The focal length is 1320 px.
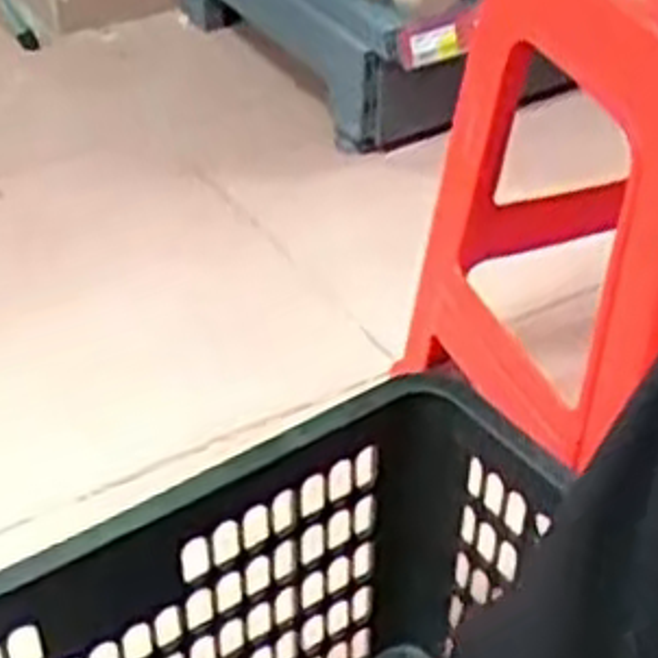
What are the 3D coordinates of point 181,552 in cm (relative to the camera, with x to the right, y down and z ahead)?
(-8.3, 12.8, 75.6)

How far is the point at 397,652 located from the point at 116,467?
949mm

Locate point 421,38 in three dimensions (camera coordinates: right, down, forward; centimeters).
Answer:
(9.6, -29.7, 135.5)

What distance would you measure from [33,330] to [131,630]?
0.903 meters

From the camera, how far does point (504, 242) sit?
1185 mm

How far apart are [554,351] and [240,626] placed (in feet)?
1.833

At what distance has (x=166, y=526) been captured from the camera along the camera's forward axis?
2.421ft

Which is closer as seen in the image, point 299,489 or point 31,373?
point 299,489

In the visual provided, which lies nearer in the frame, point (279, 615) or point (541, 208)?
point (279, 615)

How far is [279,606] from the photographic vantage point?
84.6 centimetres

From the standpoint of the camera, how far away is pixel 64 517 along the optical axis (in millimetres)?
1115

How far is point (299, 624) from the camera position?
34.31 inches

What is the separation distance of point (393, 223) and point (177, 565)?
902 millimetres

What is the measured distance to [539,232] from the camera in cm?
119.2

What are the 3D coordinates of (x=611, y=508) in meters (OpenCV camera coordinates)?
(0.075, 0.048, 0.342)

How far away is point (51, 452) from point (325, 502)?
1.011 metres

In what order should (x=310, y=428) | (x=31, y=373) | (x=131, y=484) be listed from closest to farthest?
(x=310, y=428)
(x=131, y=484)
(x=31, y=373)

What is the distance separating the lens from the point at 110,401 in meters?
1.754

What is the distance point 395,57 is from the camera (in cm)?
136.9

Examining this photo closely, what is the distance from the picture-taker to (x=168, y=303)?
5.530 feet

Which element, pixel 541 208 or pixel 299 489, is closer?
pixel 299 489

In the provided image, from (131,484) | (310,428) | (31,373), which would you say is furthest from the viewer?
(31,373)

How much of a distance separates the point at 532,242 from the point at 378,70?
0.312 meters
